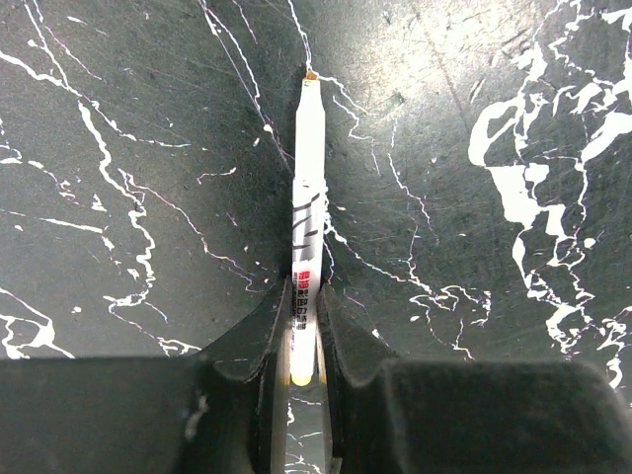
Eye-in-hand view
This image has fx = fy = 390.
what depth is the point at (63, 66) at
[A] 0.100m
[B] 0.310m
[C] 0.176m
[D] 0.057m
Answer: [A] 0.100m
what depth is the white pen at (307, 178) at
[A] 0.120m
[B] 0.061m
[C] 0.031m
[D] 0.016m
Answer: [A] 0.120m
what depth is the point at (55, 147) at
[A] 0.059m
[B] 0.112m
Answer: [B] 0.112m
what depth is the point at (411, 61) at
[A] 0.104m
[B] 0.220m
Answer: [A] 0.104m
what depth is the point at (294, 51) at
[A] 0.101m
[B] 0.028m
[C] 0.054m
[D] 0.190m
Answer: [A] 0.101m
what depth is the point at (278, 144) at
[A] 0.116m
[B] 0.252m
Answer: [A] 0.116m
